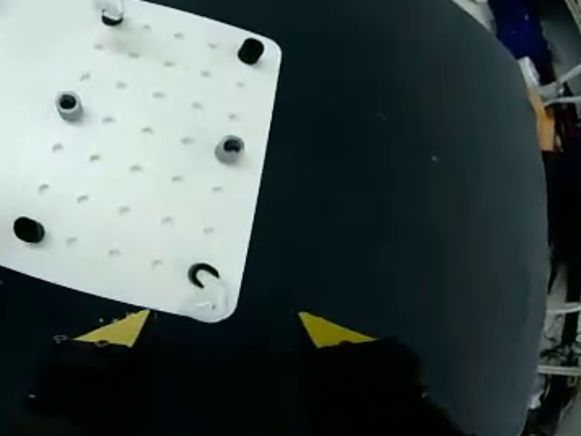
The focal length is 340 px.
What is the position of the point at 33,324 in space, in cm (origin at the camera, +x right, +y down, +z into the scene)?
(-11.5, 5.4, 12.0)

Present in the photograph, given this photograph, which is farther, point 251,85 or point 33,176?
point 251,85

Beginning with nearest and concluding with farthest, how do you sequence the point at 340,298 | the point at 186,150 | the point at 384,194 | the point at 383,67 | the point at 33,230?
the point at 33,230 → the point at 186,150 → the point at 340,298 → the point at 384,194 → the point at 383,67

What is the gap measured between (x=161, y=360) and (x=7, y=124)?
0.137m

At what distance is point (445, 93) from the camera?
0.267 metres

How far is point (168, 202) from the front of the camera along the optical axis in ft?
0.489

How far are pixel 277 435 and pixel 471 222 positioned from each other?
21.1 cm

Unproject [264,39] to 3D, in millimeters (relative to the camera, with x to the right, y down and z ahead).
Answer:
(-12, -105, 184)

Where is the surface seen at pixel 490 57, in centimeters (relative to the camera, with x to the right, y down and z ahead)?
(25.4, -18.2, 33.5)

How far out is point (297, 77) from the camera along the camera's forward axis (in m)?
0.199

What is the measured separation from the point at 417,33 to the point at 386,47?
58 millimetres

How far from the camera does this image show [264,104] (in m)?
0.177

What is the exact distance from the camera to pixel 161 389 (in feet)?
0.471

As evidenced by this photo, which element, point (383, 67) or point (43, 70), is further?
point (383, 67)

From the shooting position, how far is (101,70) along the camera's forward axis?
5.54 inches

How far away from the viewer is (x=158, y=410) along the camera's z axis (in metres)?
0.141

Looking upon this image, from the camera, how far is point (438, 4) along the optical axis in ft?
0.998

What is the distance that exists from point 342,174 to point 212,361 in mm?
127

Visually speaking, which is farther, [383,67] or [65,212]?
[383,67]

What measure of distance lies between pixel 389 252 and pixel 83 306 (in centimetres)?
17.5

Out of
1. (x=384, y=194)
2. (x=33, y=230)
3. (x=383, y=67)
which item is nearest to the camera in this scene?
(x=33, y=230)

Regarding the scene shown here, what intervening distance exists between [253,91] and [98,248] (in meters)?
0.113

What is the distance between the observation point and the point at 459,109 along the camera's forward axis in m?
0.273
